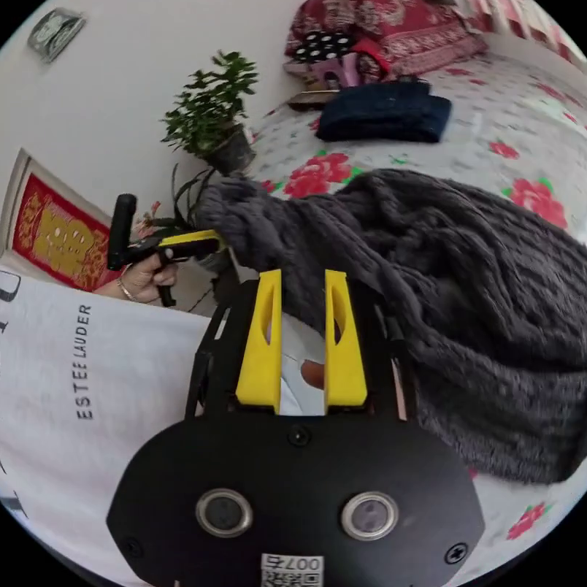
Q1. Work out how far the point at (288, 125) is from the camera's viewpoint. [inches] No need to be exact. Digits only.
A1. 34

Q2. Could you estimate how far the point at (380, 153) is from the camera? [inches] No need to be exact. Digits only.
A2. 19

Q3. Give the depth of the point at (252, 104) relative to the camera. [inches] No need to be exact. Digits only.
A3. 39

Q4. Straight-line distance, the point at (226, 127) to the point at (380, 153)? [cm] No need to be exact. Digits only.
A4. 67

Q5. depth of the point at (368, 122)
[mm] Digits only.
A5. 470

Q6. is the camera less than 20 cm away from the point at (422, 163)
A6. nope

